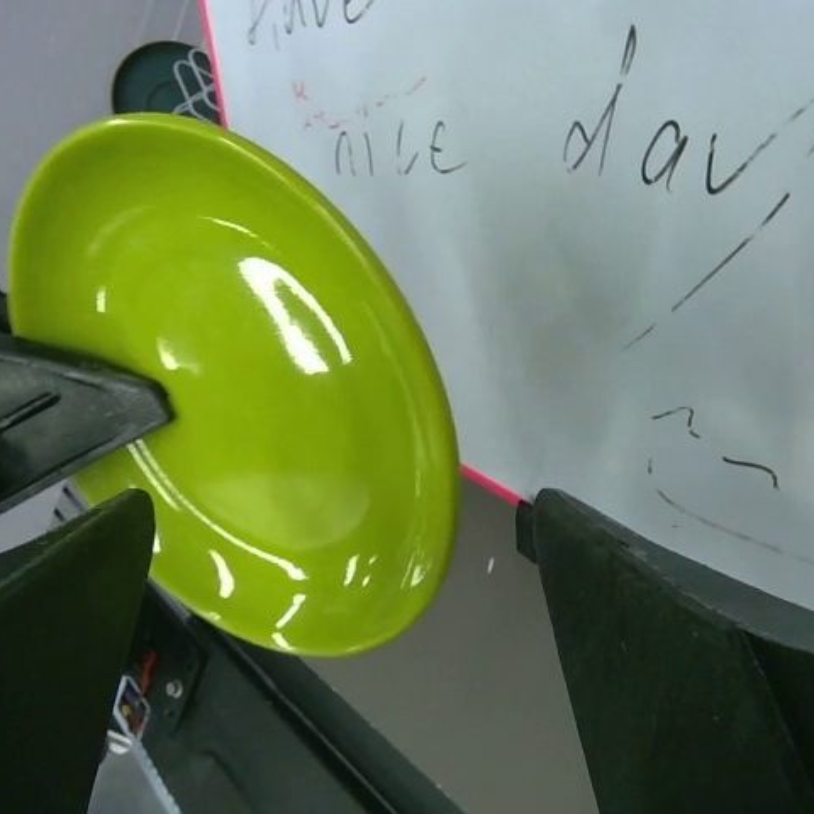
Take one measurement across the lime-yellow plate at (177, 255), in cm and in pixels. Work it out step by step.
True size ≈ 14.2 cm
Edge pixels: (131, 116), (349, 652)
Apparent size = √((349 − 131)² + (652 − 116)²) = 579 px
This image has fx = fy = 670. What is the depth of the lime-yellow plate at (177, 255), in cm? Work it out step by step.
Distance from the camera = focal length × true size ÷ apparent size = 670 × 14.2 ÷ 579 = 16.4 cm
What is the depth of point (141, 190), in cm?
16.6
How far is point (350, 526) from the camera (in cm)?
17.7
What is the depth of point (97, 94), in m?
0.73
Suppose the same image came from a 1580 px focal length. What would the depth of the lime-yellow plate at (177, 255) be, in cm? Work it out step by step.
Distance from the camera = focal length × true size ÷ apparent size = 1580 × 14.2 ÷ 579 = 38.7 cm
